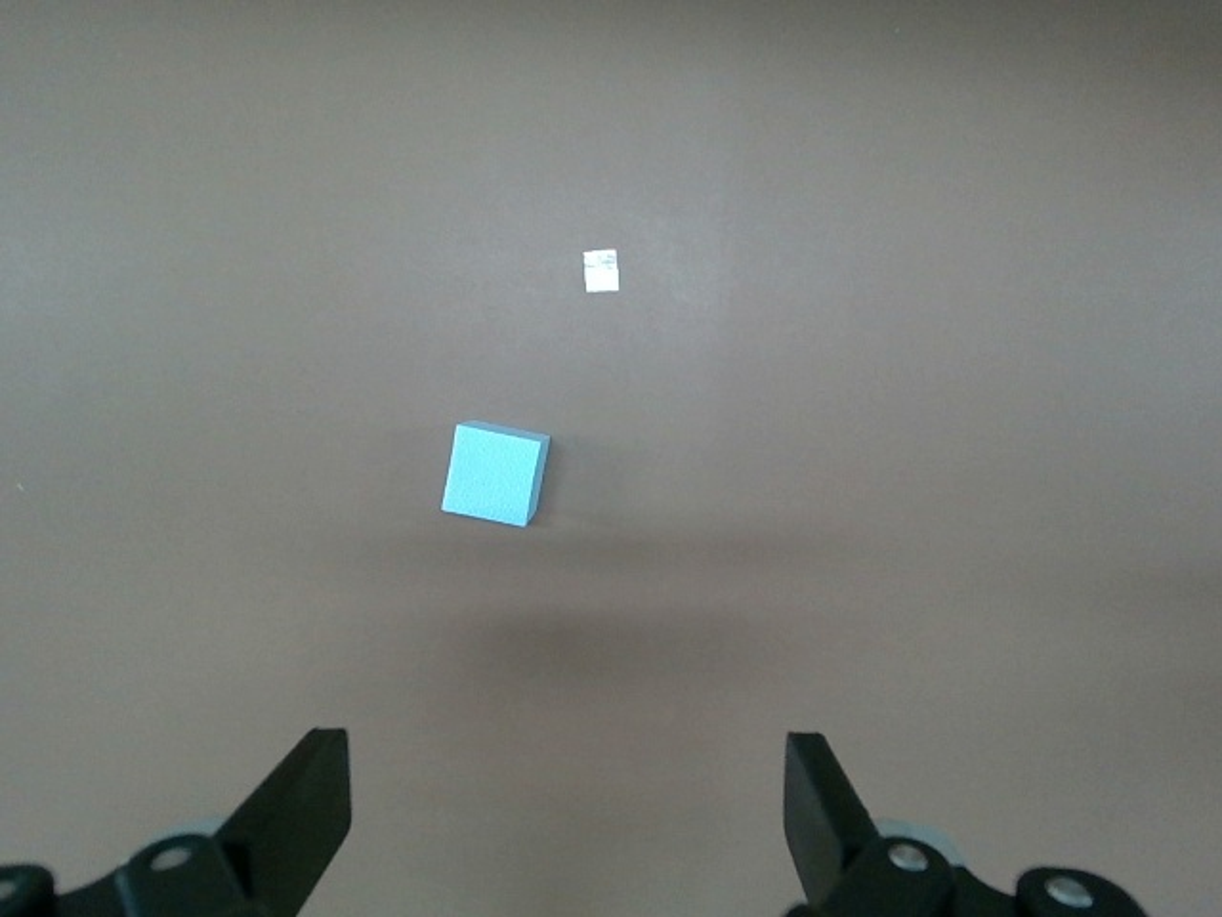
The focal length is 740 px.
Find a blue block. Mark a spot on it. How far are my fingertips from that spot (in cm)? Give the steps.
Where the fingertips would meet: at (570, 746), depth ≈ 16.4 cm
Blue block: at (493, 476), depth ≈ 51.1 cm
Forward = object depth - fingertip depth = 51.1 - 16.4 = 34.7 cm
Right of the fingertips ≈ -7.5 cm
Down from the fingertips ≈ -5.5 cm
Distance = √(forward² + right² + down²) = √(34.7² + (-7.5)² + (-5.5)²) = 35.9 cm
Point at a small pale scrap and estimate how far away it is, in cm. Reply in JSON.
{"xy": [602, 274], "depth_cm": 55.0}
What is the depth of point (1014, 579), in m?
0.577
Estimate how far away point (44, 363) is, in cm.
56.2
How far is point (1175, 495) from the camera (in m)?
0.568
